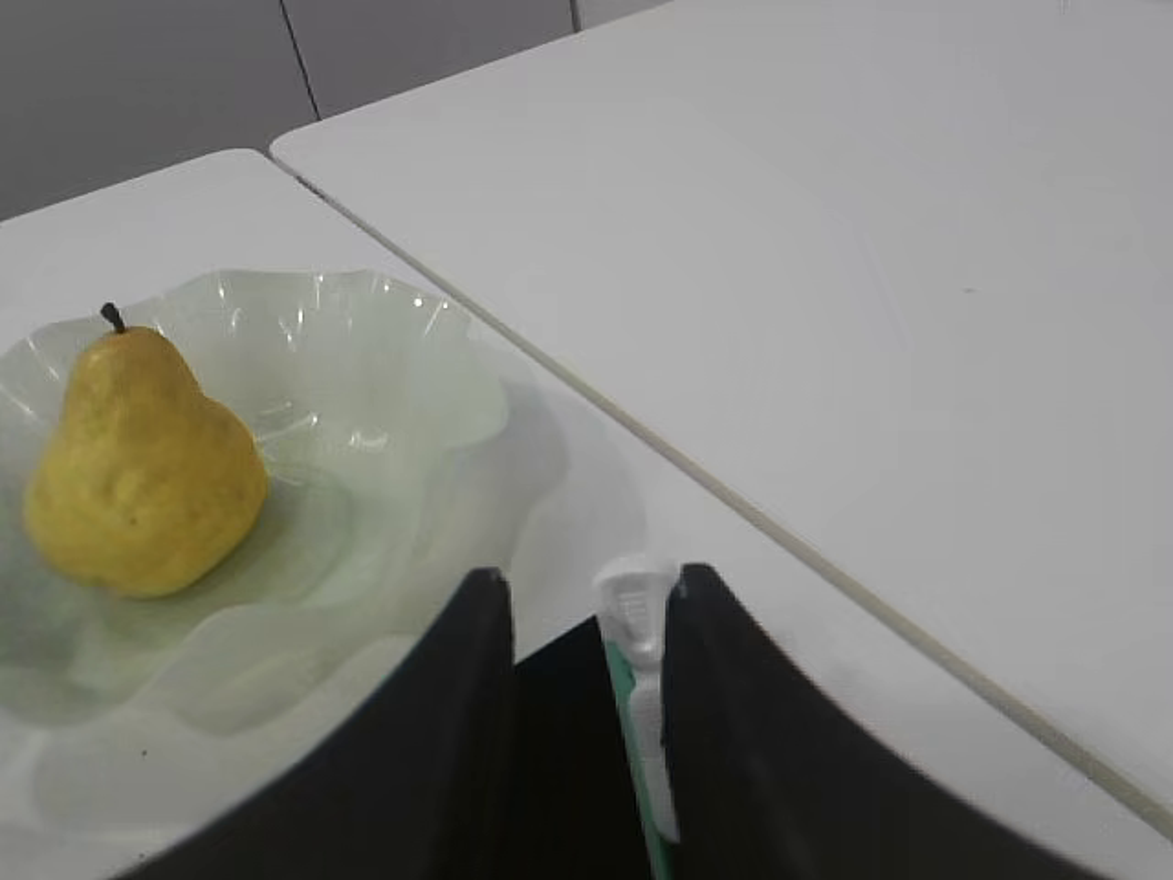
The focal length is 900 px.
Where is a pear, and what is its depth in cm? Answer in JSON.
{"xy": [145, 481], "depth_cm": 28.8}
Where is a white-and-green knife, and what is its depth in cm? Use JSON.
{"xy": [636, 662], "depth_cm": 15.4}
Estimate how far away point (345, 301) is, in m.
0.380
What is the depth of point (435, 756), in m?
0.075
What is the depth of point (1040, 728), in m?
0.245
